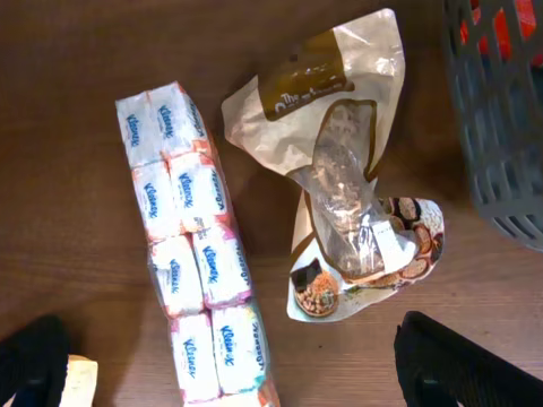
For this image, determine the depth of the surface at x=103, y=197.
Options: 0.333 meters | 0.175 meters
0.333 meters
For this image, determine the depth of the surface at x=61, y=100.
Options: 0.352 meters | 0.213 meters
0.352 meters
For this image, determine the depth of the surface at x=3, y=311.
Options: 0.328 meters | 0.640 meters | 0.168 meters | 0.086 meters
0.328 meters
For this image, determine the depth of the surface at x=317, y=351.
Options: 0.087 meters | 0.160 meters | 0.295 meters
0.295 meters
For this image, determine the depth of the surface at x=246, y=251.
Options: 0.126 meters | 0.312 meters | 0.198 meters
0.312 meters
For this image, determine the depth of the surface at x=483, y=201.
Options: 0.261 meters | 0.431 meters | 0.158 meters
0.261 meters
